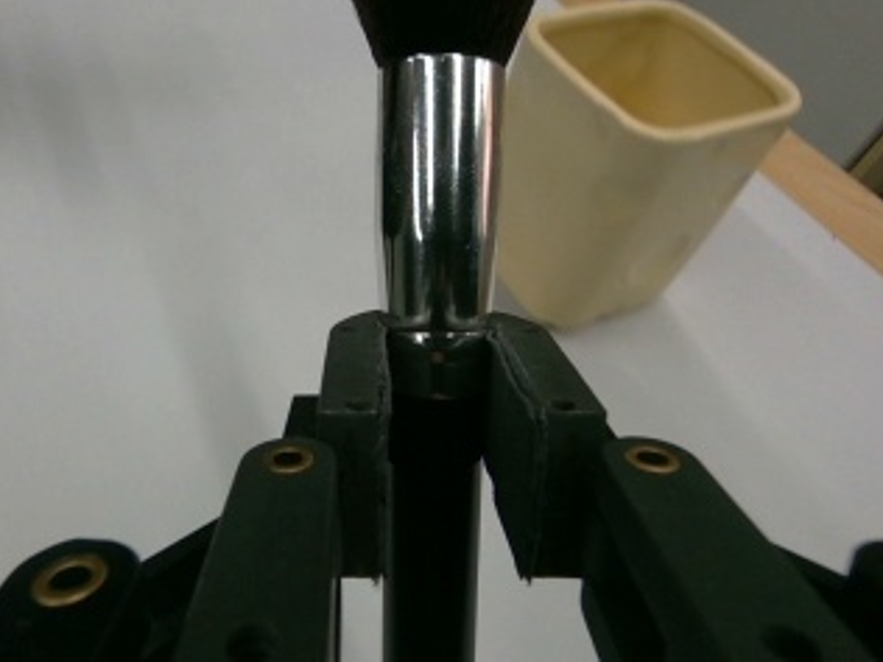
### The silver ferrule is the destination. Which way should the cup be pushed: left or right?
left

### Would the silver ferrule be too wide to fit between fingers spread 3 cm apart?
no

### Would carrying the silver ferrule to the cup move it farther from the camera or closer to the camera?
farther

